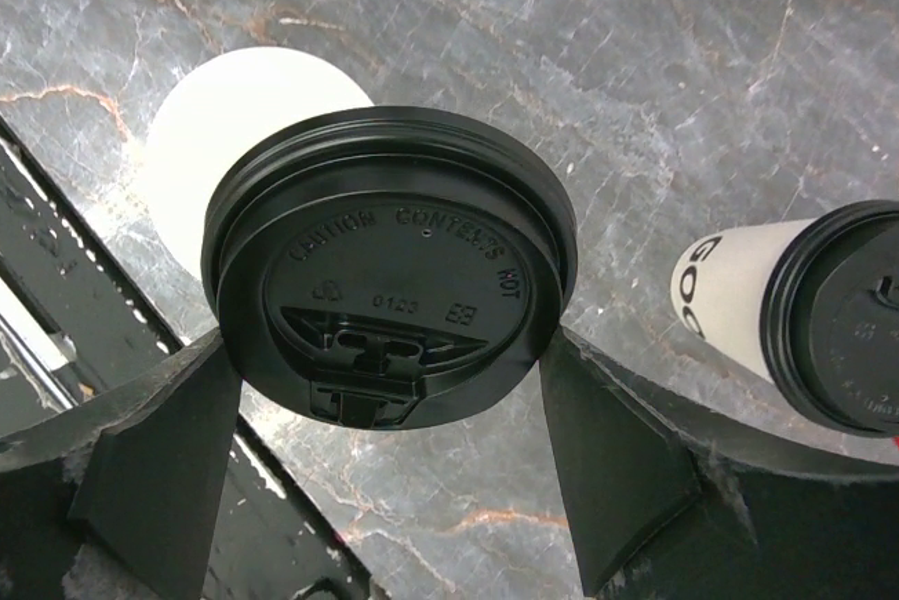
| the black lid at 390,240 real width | 0.08 meters |
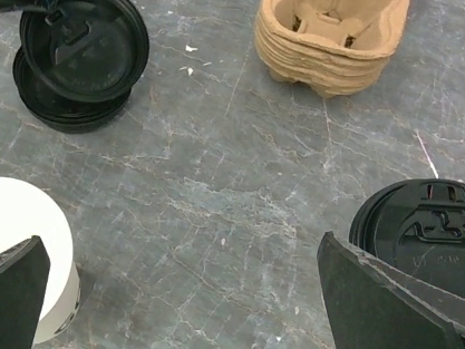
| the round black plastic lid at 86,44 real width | 0.09 meters |
